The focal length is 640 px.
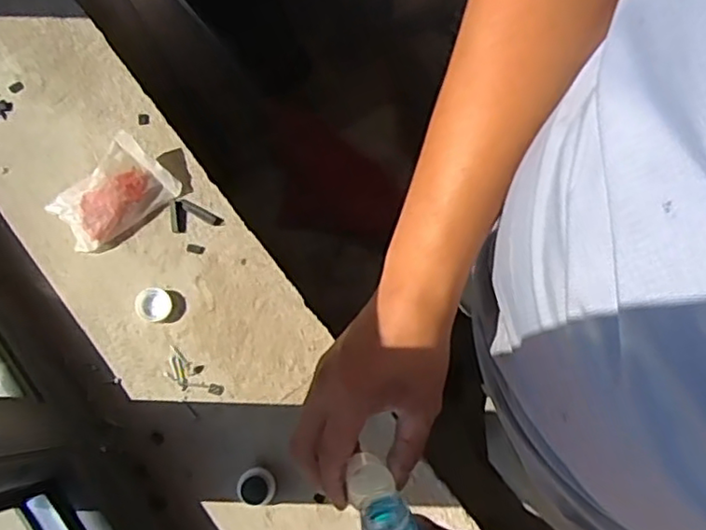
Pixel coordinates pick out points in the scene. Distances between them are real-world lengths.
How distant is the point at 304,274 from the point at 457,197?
1089mm

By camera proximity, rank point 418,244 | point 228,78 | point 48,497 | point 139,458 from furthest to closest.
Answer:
point 228,78, point 139,458, point 48,497, point 418,244

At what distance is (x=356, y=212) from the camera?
144.7 cm

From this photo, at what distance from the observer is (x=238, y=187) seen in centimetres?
135.6

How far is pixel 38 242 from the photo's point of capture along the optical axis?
23.61 inches

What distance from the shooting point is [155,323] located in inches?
23.27

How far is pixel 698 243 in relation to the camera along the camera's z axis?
208mm

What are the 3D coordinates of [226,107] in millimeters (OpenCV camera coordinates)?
(-264, -327, 1321)

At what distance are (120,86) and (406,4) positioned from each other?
99.6 cm

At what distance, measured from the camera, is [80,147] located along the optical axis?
61.6 centimetres

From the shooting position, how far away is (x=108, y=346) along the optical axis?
58.5 centimetres

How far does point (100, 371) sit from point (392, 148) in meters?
0.975

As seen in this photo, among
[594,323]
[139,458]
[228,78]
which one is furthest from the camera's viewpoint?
[228,78]

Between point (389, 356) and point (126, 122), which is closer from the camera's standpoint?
point (389, 356)

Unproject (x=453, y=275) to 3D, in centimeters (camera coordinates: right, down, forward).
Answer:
(6.2, 0.7, 39.3)

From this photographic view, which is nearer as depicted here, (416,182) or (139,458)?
(416,182)

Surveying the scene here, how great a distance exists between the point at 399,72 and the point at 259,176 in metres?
0.386

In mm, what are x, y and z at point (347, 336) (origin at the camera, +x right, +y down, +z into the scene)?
(-4, 47, 416)

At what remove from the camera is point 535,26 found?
0.357 metres

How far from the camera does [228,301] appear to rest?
0.597 m

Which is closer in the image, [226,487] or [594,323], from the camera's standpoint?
[594,323]

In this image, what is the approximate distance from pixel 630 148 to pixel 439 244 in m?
0.171

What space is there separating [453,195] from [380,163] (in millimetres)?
1064
